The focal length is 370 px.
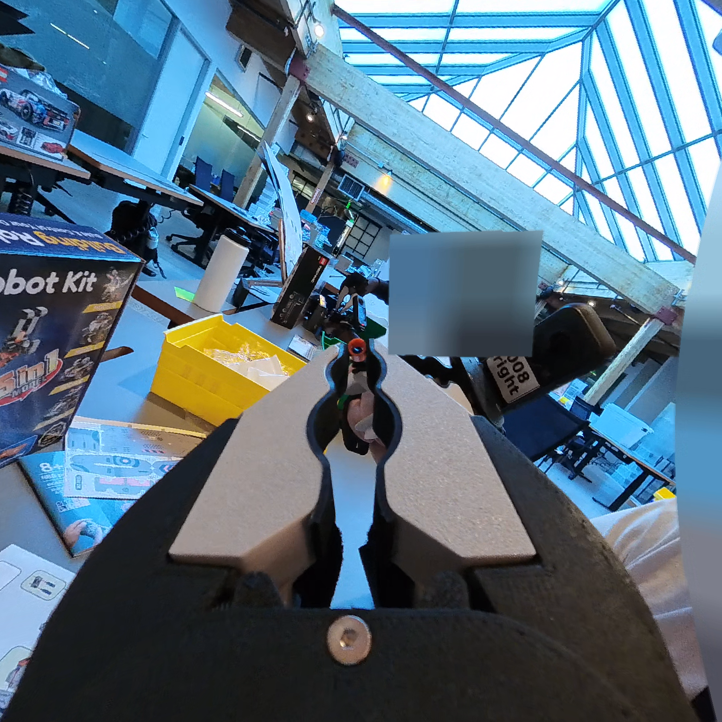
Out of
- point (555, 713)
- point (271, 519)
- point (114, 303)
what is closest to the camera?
point (555, 713)

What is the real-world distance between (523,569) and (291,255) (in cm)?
141.7

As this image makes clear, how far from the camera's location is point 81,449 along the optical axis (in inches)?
15.85

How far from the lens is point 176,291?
3.195 ft

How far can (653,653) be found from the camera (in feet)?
0.164

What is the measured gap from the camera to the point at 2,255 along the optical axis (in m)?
0.231

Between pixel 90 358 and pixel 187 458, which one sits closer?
pixel 187 458

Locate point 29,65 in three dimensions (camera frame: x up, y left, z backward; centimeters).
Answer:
(165.6, 186.3, -219.5)

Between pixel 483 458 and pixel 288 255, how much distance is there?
1.345 meters

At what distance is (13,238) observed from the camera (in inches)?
9.84

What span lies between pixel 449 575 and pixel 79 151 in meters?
2.634

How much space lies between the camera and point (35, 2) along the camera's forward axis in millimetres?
3666

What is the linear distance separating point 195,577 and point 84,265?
31.8 cm

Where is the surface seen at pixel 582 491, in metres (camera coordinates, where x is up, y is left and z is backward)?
(-1.707, -2.883, -4.770)

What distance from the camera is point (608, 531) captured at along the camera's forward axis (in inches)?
15.14

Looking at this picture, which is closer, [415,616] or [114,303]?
[415,616]

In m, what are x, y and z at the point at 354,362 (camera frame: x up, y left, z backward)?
(-0.001, 0.002, -0.145)

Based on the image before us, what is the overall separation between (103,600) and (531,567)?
6.9 centimetres

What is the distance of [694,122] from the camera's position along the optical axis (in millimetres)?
5048

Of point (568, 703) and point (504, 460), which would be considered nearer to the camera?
point (568, 703)

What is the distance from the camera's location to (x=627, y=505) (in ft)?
15.582

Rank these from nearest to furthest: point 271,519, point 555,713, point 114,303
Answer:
point 555,713, point 271,519, point 114,303

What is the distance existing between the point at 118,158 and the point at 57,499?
9.631ft
